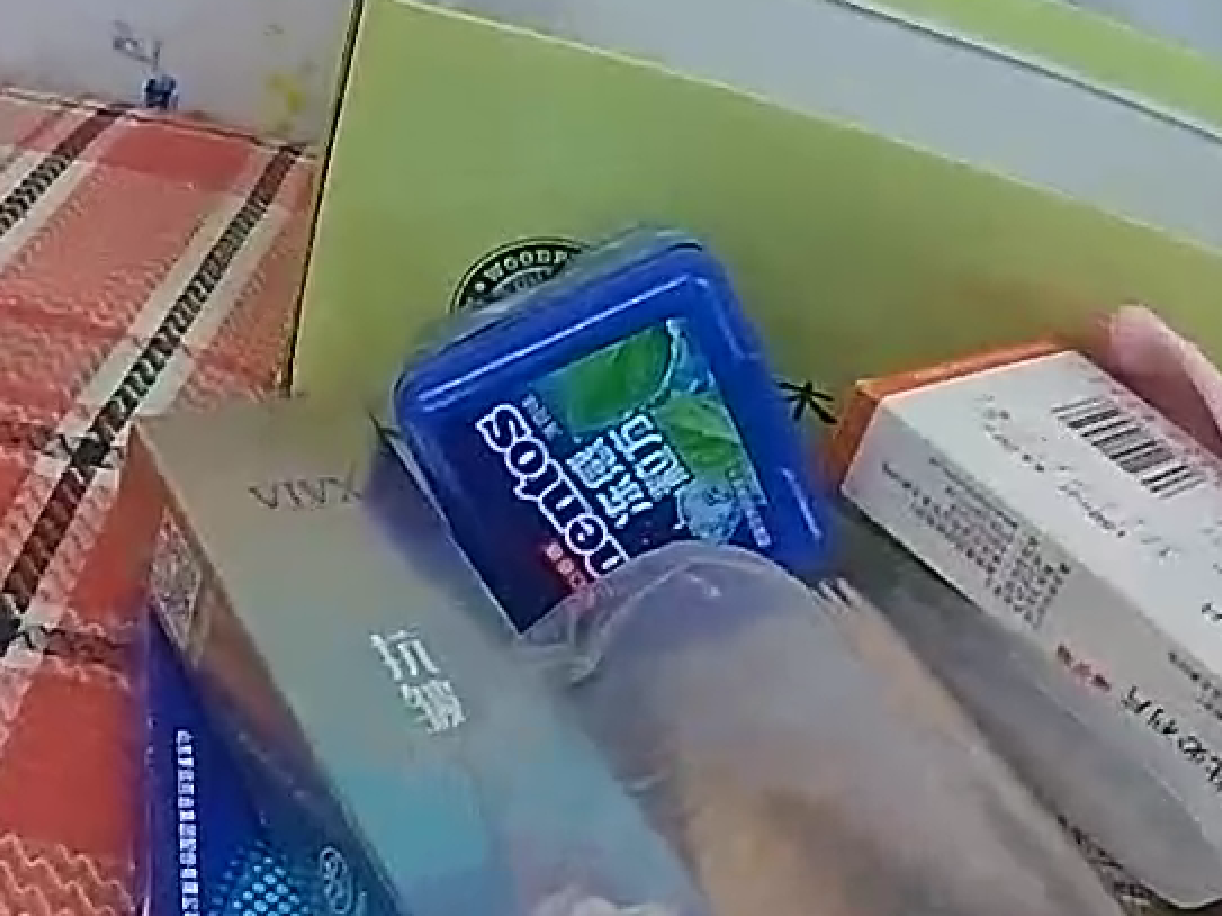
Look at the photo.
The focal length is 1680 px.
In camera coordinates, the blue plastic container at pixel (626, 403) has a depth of 241 millimeters.
